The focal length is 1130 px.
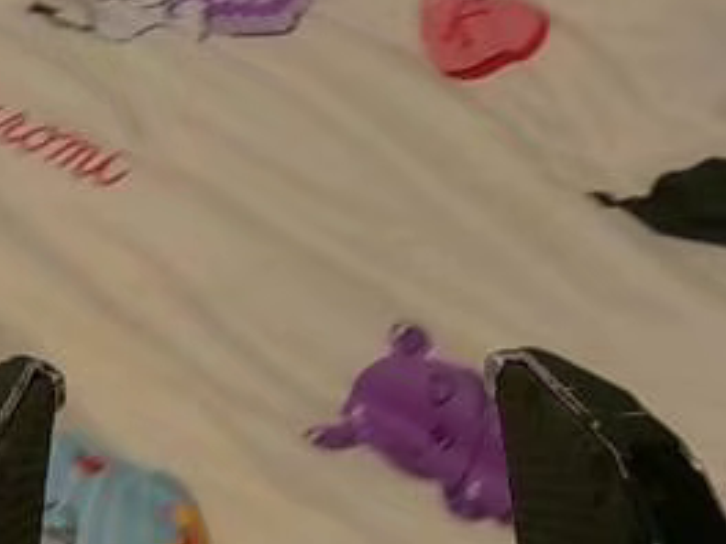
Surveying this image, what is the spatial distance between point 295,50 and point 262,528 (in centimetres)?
31.0

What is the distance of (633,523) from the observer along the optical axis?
8.2 cm

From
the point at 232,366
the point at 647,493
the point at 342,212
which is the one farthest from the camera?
the point at 342,212

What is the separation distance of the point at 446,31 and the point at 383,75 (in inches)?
1.92

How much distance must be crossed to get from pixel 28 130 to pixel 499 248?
0.262 metres

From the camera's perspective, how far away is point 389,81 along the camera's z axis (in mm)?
635

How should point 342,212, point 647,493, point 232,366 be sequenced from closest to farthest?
point 647,493 → point 232,366 → point 342,212

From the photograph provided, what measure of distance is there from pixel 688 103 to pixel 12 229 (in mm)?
349

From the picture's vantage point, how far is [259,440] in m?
0.477

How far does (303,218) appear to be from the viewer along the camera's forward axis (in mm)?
570

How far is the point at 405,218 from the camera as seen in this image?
567 millimetres

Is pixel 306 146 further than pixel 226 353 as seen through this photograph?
Yes

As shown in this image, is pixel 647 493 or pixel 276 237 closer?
pixel 647 493

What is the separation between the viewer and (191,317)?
52.5 centimetres

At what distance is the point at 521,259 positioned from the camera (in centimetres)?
54.5

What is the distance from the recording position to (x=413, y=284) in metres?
0.538

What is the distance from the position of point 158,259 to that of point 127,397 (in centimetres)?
8.7

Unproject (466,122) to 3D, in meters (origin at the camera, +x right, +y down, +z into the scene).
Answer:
(0.053, -0.079, 0.610)

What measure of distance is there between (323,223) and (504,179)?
9.3cm

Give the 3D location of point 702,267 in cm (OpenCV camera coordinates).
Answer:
(15.1, -0.2, 53.4)

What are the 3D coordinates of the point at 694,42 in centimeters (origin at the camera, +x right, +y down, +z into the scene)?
(17.3, -12.1, 62.8)

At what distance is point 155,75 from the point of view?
0.647m
